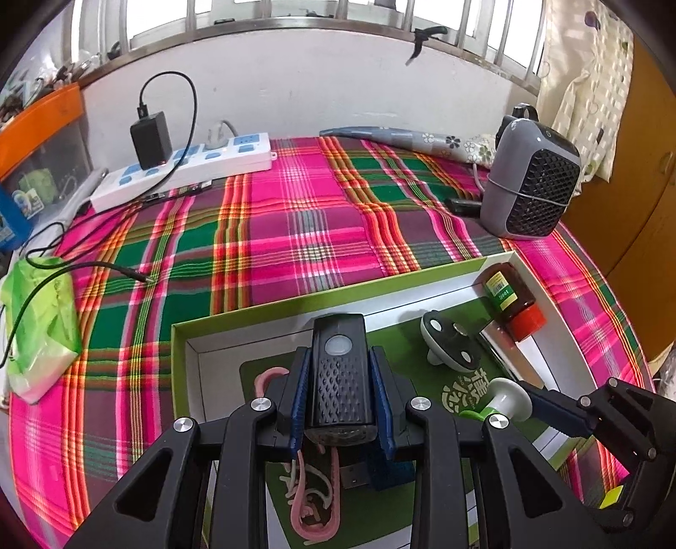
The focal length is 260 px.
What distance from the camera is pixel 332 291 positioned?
13.3cm

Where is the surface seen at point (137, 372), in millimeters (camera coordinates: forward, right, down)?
(124, -127, 54)

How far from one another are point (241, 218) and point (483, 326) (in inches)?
8.46

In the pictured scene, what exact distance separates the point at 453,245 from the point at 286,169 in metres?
0.204

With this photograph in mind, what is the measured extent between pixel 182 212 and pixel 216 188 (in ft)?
0.162

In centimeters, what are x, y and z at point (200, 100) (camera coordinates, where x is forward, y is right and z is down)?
(33.8, -25.1, -34.4)

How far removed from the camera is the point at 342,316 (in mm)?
127

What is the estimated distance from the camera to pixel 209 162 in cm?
24.4

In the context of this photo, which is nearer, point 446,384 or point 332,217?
point 446,384

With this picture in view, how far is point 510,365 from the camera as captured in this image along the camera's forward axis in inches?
5.48

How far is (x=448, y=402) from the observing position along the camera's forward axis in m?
0.132

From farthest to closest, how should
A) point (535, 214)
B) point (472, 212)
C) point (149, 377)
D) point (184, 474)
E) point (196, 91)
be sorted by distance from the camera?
1. point (196, 91)
2. point (472, 212)
3. point (535, 214)
4. point (149, 377)
5. point (184, 474)

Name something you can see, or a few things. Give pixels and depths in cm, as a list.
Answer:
- black light (341, 376): 10.6 cm
- tray (321, 295): 13.3 cm

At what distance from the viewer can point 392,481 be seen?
0.093 meters

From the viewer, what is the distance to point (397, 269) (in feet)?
0.643

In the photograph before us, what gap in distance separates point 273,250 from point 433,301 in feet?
0.408

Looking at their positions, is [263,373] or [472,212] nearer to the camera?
[263,373]

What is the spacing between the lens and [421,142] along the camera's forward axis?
330 mm
